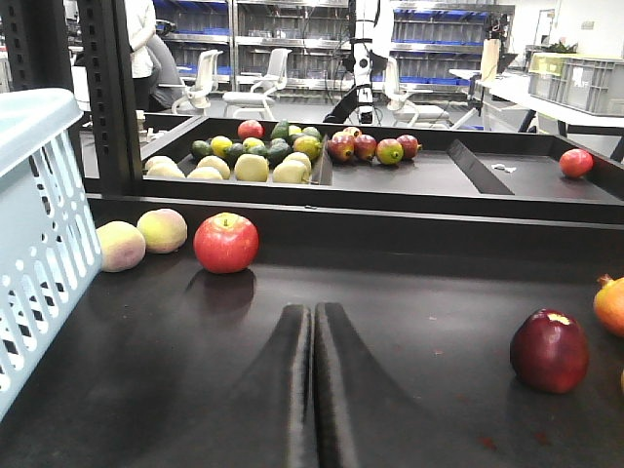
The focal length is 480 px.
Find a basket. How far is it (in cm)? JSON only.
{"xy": [51, 255], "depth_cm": 37.1}
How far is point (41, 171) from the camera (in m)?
0.355
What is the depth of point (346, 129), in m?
1.520
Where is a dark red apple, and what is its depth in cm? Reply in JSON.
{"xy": [410, 145], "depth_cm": 143.0}
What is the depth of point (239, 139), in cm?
162.5
